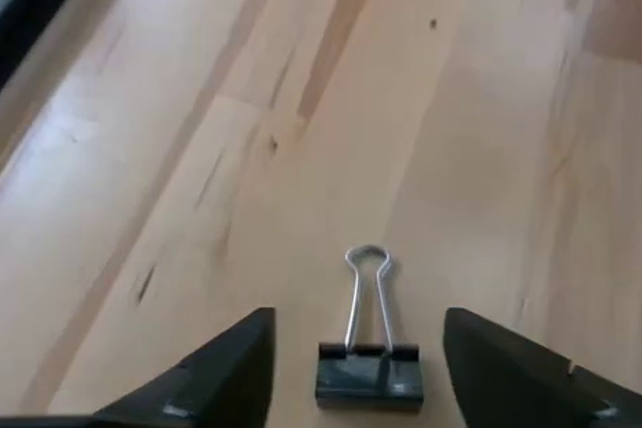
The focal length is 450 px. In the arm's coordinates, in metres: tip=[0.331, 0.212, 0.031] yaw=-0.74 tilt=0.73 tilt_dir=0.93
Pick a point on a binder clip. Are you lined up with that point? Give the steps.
Binder clip: pixel (368, 373)
Going straight down, the gripper lands at: (371, 356)
Gap right in the image ≈ 0.000 m
Gap up in the image ≈ -0.006 m
Image right, in the arm's axes = (cos(yaw), sin(yaw)) = (cos(-0.74), sin(-0.74)) = (0.738, -0.674)
Image up, in the arm's axes = (-sin(yaw), cos(yaw)) = (0.674, 0.738)
Move = gap right · image right + gap up · image up = 0.000 · (0.738, -0.674) + (-0.006) · (0.674, 0.738) = (-0.004, -0.004) m
Target = tip + move = (0.331, 0.212) + (-0.004, -0.004) = (0.327, 0.208) m
Distance to move = √((-0.004)² + (-0.004)²) = 0.006 m
Lined up (within 0.02 m)? 0.006 < 0.02, so yes
